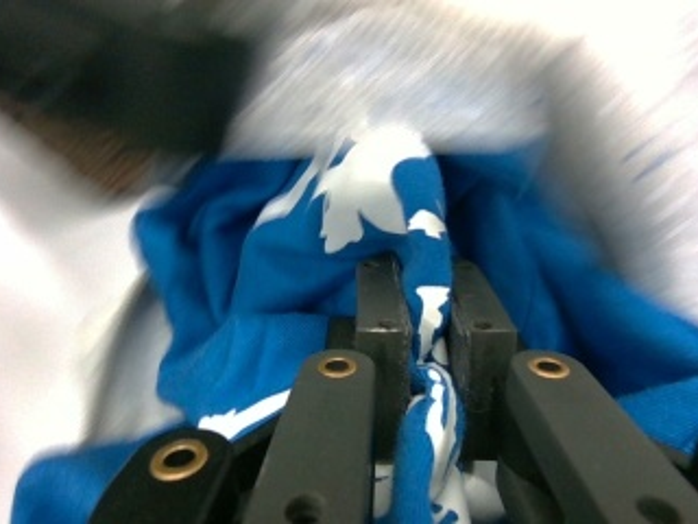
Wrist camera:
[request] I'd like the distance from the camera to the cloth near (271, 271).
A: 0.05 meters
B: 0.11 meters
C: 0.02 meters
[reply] B: 0.11 meters
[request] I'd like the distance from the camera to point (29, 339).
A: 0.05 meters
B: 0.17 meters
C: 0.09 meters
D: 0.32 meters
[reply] B: 0.17 meters
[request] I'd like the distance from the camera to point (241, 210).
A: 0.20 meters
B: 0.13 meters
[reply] B: 0.13 meters
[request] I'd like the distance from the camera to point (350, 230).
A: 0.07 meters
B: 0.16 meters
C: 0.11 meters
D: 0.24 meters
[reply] C: 0.11 meters
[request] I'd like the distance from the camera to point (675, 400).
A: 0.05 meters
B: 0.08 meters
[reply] B: 0.08 meters
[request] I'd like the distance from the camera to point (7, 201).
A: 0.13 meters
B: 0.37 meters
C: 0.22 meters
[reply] C: 0.22 meters
